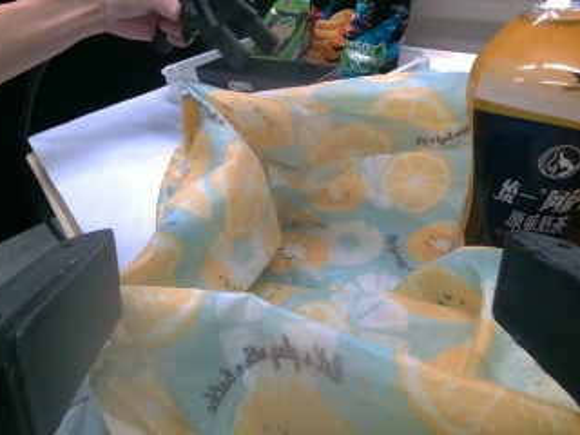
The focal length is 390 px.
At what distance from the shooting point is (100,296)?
3.15 inches

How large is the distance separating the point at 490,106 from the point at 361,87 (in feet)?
0.329

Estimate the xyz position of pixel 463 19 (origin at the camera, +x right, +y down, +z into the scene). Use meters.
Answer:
(0.647, -0.745, 1.505)

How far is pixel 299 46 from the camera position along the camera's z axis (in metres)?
0.500

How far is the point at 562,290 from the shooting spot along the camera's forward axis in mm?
75

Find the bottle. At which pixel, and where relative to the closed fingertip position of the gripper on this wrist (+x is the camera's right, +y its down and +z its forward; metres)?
[555,154], offset (0.084, -0.029, 0.021)

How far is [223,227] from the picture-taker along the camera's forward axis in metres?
0.168

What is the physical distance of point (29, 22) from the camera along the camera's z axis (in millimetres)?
410

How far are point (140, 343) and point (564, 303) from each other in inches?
3.69

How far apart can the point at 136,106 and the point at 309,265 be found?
1.438 ft

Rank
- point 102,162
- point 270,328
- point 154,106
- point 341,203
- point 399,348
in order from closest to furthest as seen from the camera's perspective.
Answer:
1. point 270,328
2. point 399,348
3. point 341,203
4. point 102,162
5. point 154,106

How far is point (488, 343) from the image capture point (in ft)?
0.303

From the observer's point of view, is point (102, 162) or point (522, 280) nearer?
point (522, 280)

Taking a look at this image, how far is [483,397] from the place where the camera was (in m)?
0.084

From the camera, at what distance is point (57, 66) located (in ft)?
3.585

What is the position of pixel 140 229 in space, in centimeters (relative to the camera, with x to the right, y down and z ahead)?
(-12.3, 1.0, 31.6)

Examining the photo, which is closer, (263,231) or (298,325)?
(298,325)

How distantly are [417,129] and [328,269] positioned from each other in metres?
0.097

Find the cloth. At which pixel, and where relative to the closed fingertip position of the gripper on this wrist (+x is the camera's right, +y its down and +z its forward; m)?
(321, 263), offset (0.017, 0.020, 0.133)
